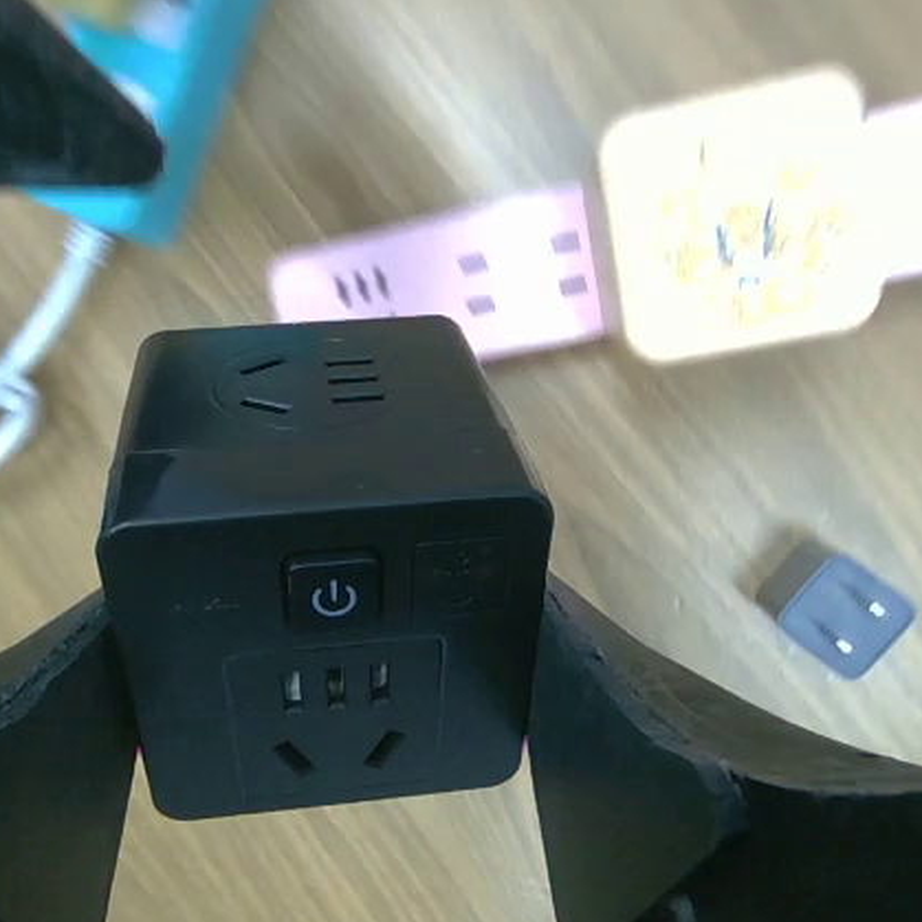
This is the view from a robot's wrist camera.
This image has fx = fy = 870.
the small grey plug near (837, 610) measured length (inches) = 1.5
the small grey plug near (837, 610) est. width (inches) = 1.1
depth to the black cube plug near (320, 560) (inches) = 4.3
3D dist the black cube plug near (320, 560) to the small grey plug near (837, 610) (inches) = 7.3
